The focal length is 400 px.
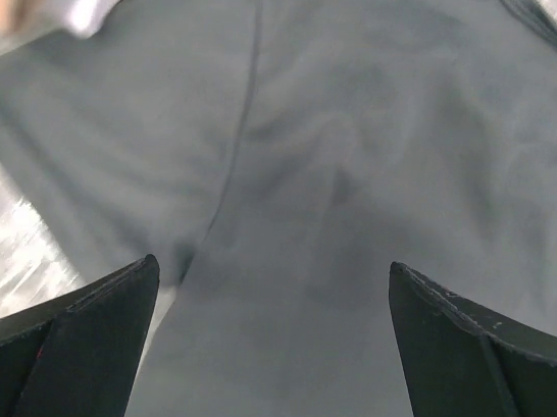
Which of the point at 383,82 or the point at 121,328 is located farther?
the point at 383,82

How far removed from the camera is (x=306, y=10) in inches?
8.40

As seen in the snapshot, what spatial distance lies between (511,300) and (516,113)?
0.12 m

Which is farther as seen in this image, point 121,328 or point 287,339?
point 287,339

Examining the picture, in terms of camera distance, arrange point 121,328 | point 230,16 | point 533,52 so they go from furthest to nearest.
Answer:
point 533,52, point 230,16, point 121,328

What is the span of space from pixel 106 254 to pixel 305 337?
0.12m

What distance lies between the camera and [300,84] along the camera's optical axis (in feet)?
0.72

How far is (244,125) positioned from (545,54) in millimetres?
185

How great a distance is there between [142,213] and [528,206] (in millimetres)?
236

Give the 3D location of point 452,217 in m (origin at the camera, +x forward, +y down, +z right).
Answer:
(0.243, 0.006, 0.107)

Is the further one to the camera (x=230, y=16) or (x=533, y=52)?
(x=533, y=52)

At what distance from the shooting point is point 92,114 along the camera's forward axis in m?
0.21

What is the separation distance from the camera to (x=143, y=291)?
0.14 m

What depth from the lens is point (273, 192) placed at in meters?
0.23

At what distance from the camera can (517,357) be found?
64 mm

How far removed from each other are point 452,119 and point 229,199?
13.9 centimetres

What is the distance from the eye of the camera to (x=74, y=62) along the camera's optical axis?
0.20 metres

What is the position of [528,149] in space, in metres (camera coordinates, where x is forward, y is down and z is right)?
(0.243, -0.037, 0.155)

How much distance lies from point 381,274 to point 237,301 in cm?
8.9

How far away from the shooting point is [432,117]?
23.2 centimetres

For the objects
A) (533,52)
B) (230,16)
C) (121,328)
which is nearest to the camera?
(121,328)

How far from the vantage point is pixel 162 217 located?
8.63 inches

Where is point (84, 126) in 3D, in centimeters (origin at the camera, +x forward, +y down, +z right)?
(20.7, -4.2, -10.0)
